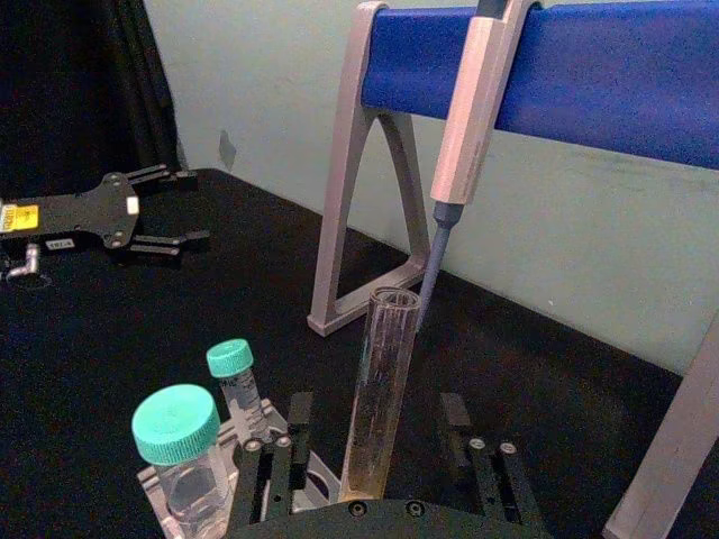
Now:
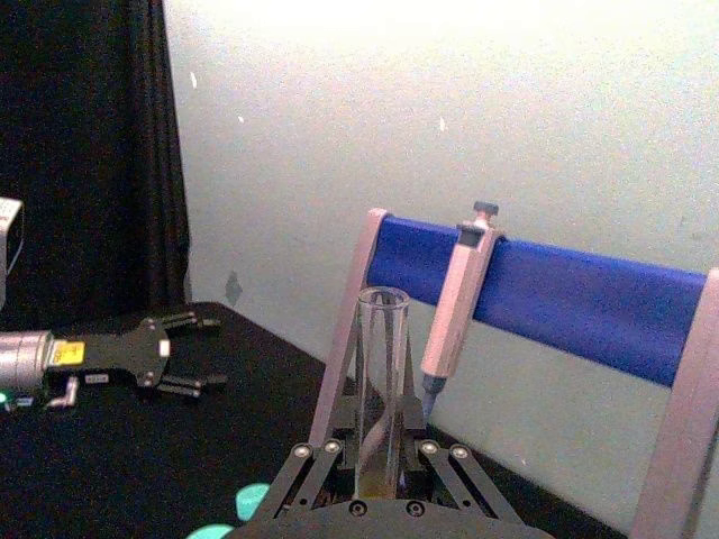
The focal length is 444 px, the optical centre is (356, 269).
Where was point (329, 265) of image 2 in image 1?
[324, 105]
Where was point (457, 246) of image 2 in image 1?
[474, 19]
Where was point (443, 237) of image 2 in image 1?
[452, 22]
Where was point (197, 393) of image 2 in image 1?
[175, 251]
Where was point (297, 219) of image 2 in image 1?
[281, 52]
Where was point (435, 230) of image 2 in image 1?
[442, 15]
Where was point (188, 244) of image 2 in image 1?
[171, 105]
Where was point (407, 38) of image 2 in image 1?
out of view
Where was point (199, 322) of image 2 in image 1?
[172, 175]
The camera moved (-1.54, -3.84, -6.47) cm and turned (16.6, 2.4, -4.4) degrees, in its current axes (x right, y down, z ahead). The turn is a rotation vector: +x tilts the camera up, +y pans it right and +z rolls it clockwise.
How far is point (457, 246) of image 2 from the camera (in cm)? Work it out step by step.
In image 1: (474, 19)
Lens distortion: small
Without the rotation = (474, 19) rotated by (-16.6, -2.4, 4.4) degrees = (455, 177)
Shift in y = 177 - 246 = -69 px
Pixels from centre = 177 - 269 = -92 px
Depth = (focal length * move down - pixels from centre * move ahead) / shift = (444 * (-3.84) - (-92) * (-6.47)) / (-69) = (-1704.96 - 595.24) / (-69) = -2300.2 / (-69) = 33.3 cm
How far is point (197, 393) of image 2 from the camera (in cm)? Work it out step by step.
In image 1: (175, 251)
Lens distortion: small
Without the rotation = (175, 251) rotated by (-16.6, -2.4, 4.4) degrees = (145, 367)
Shift in x = 145 - 197 = -52 px
Pixels from centre = 145 - 356 = -211 px
Depth = (focal length * move right - pixels from centre * move ahead) / shift = (444 * (-1.54) - (-211) * (-6.47)) / (-52) = (-683.76 - 1365.17) / (-52) = -2048.93 / (-52) = 39.4 cm
